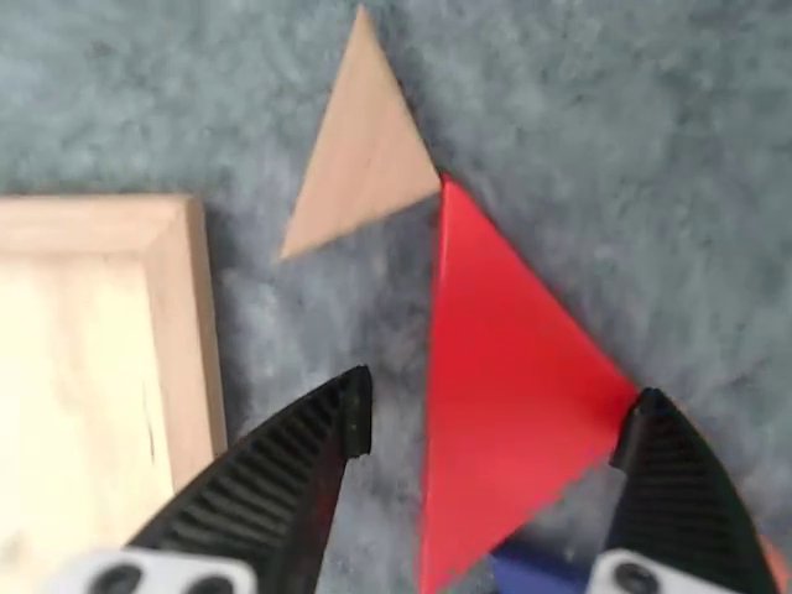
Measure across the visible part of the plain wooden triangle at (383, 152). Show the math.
Actual span ≈ 2.4 cm
Endpoints: (320, 132), (436, 170)
Span in pixels = √((436 − 320)² + (170 − 132)²) = 122 px
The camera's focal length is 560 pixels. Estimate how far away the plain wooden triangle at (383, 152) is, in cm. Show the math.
Depth = focal length × actual span ÷ span in pixels = 560 × 2.4 ÷ 122 = 11.0 cm
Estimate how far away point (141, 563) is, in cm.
7.2
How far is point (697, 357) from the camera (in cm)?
12.3
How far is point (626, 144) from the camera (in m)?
0.11
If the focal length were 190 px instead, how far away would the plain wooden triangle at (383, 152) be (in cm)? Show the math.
Depth = focal length × actual span ÷ span in pixels = 190 × 2.4 ÷ 122 = 3.7 cm
